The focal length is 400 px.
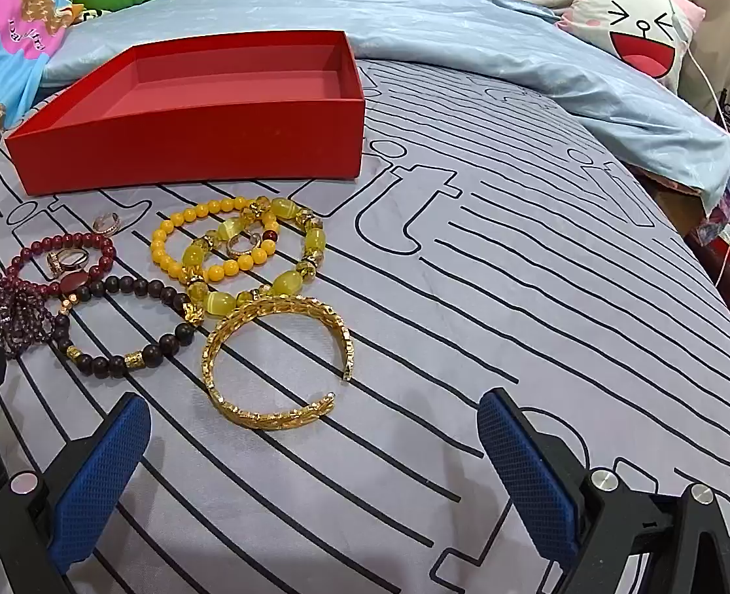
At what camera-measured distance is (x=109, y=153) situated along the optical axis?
19.7 centimetres

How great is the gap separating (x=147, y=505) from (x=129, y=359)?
5.8 centimetres

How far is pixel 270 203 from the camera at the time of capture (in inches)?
7.99

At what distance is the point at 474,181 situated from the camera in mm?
249

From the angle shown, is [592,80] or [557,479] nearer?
[557,479]

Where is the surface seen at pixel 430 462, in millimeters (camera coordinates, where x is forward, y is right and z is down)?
(130, 23, 56)

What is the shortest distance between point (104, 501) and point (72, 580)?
55 millimetres

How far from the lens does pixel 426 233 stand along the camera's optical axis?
0.209 m

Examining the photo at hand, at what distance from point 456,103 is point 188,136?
257mm

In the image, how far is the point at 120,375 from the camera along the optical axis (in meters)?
0.136

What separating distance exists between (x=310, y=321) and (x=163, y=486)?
0.087 meters

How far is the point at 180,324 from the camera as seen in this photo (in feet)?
0.494

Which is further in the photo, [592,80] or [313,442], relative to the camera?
[592,80]

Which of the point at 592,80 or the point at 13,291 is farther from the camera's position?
the point at 592,80

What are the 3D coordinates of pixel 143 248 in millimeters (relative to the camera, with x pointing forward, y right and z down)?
(186, -113, -25)

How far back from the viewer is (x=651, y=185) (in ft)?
1.589

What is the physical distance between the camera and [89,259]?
0.582 ft
